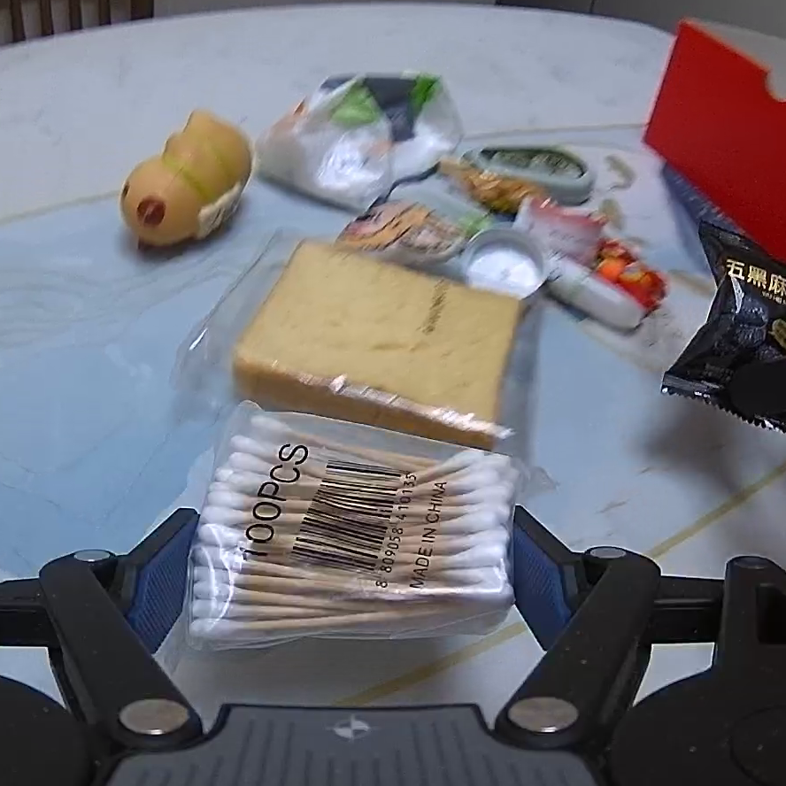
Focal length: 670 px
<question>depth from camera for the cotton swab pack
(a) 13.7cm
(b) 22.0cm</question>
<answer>a</answer>
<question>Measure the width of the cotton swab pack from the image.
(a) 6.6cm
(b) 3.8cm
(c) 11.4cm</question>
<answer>a</answer>
